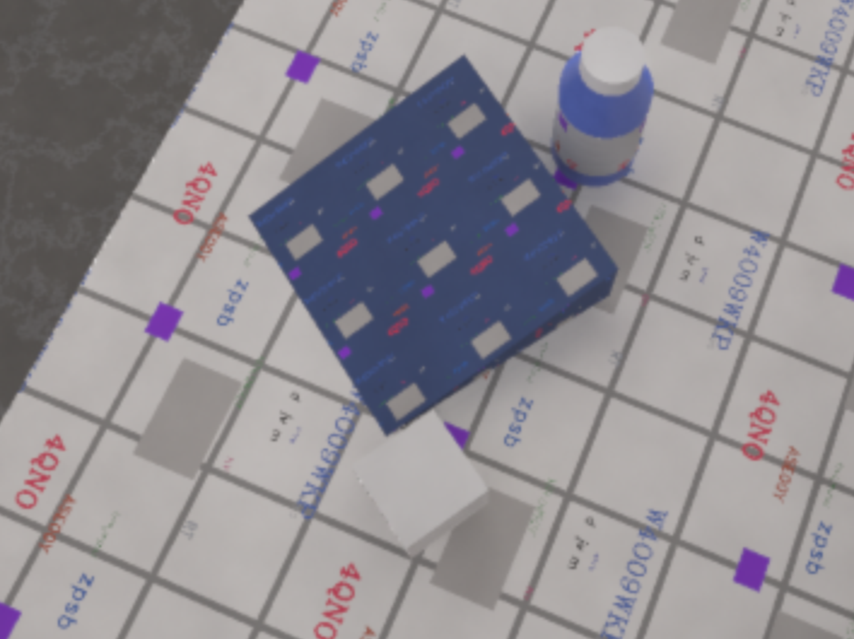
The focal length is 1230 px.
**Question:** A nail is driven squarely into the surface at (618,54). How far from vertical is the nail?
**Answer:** 0 deg.

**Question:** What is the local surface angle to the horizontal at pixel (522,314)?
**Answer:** 18 deg.

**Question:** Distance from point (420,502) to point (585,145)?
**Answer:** 19.4 centimeters.

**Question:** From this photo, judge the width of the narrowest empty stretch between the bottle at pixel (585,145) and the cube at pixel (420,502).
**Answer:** 15.3 centimeters.

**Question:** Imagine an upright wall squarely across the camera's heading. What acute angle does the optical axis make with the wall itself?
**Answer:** 16 deg.

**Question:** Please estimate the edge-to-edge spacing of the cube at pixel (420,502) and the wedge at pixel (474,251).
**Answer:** 1.0 centimeters.

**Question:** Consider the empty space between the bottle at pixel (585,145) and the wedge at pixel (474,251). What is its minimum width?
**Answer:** 1.8 centimeters.

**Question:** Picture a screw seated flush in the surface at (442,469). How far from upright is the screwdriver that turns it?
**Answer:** 0 deg.

